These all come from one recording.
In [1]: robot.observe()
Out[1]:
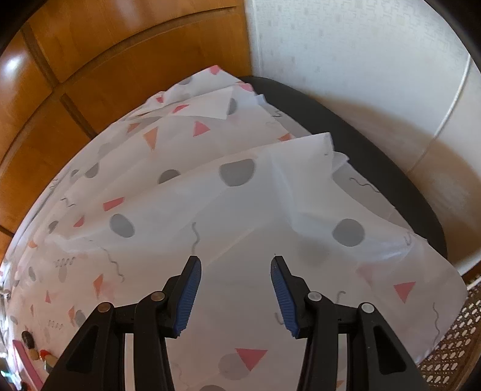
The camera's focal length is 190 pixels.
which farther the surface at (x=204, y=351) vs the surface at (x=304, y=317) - the surface at (x=204, y=351)
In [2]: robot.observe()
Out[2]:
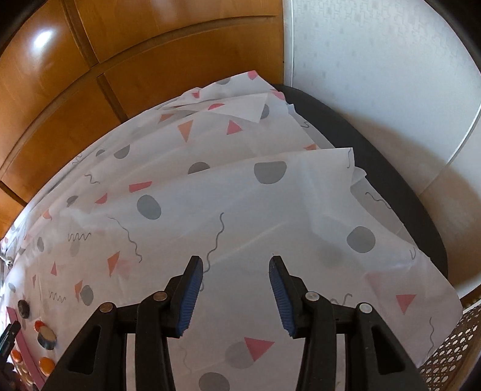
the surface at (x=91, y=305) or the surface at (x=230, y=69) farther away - the surface at (x=230, y=69)
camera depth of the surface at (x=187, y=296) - 8 cm
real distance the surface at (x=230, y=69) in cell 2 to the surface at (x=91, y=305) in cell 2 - 49 cm
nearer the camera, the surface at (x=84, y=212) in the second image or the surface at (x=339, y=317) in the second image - the surface at (x=339, y=317) in the second image
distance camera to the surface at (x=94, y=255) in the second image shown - 20 cm
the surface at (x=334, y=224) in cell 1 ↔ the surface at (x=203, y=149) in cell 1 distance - 18 cm
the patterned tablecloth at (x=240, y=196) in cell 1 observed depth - 17 cm
